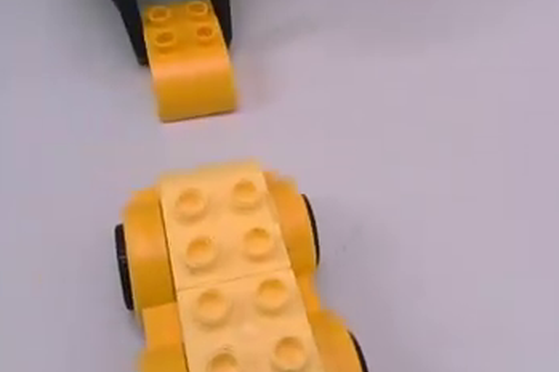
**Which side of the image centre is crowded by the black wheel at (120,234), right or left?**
left

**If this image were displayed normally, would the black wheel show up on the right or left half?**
left

